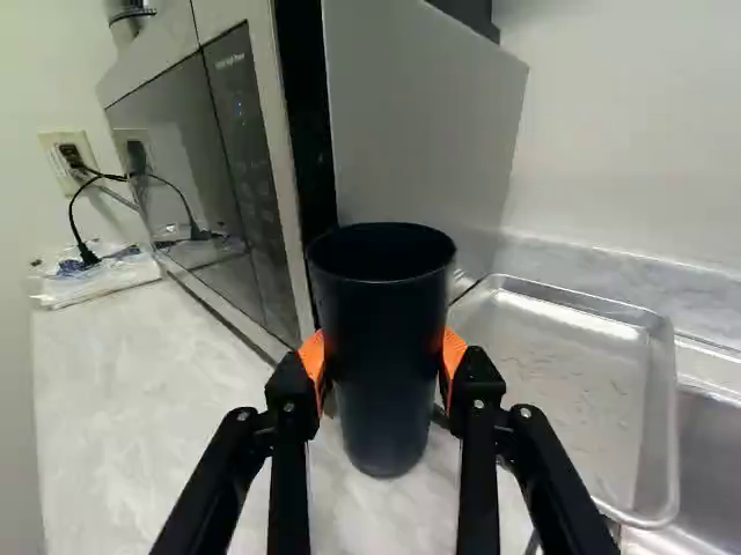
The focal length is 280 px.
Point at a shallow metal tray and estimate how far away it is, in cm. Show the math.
Position in the image: (585, 357)
Opposite edges: (505, 275), (677, 461)
Size in the image = √((677 - 505)² + (461 - 275)²) = 253 px
Actual size ≈ 32.0 cm
Depth = focal length × actual size / size in the image = 280 × 32.0 / 253 = 35.4 cm
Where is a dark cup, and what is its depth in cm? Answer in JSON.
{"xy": [382, 361], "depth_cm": 13.8}
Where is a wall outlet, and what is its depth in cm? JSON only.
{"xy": [65, 147], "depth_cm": 48.7}
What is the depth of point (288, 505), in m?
0.088
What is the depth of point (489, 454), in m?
0.103
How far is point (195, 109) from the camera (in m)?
0.210
